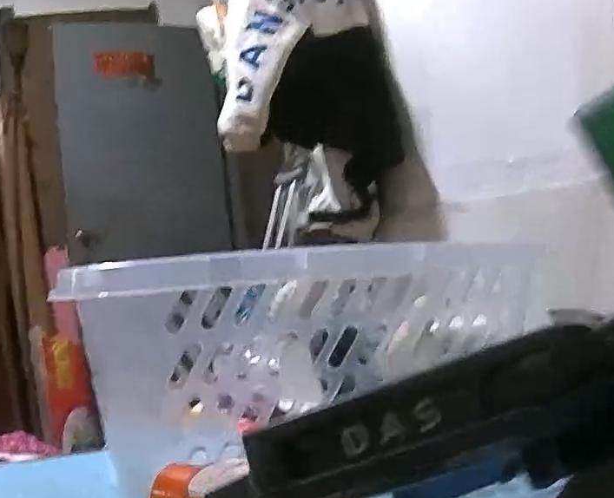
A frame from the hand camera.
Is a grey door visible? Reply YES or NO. YES
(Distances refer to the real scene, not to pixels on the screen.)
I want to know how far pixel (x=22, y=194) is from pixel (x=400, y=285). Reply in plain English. distance from pixel (x=22, y=194) to pixel (x=400, y=285) is roughly 8.6 feet
